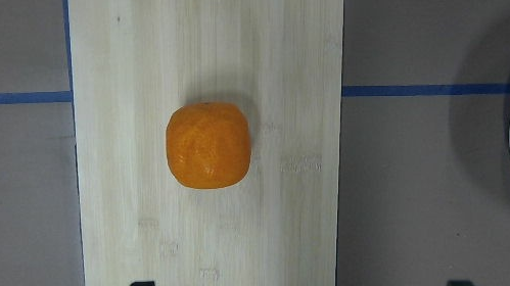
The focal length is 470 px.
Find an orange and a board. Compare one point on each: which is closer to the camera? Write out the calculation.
Orange: at (209, 140), depth ≈ 36.6 cm
Board: at (238, 257), depth ≈ 45.7 cm
Depths: 36.6 < 45.7
Closer to the camera: orange
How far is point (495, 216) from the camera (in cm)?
47.4
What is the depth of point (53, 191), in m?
0.451
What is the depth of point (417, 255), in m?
0.477
